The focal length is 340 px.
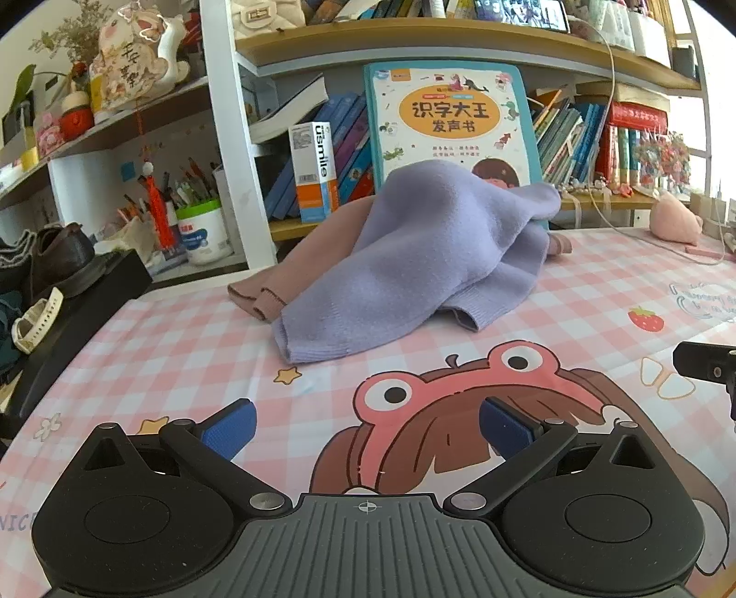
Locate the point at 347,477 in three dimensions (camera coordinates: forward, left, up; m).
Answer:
(0.161, 0.011, -0.081)

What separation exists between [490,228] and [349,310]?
0.480ft

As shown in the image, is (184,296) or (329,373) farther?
(184,296)

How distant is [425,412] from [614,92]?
720 millimetres

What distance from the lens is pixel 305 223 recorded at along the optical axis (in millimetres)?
484

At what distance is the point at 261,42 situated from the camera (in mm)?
341

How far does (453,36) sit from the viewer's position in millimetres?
386

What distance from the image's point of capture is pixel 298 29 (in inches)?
13.19

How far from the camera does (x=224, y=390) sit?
23.5cm

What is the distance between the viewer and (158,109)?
43.3cm

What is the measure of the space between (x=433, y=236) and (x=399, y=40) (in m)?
0.395

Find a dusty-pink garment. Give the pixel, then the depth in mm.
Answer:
(299, 272), 334 mm

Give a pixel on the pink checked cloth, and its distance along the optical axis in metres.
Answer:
(161, 340), 0.316 metres

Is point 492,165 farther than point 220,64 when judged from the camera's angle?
Yes

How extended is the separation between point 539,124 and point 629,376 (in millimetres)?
492

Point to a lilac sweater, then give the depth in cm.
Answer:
[414,262], 26.7 cm

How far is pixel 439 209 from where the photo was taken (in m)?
0.276

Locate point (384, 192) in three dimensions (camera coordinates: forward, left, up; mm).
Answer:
(339, -16, 128)

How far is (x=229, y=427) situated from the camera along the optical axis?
10.5 cm

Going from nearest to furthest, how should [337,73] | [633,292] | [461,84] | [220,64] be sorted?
[633,292], [220,64], [461,84], [337,73]
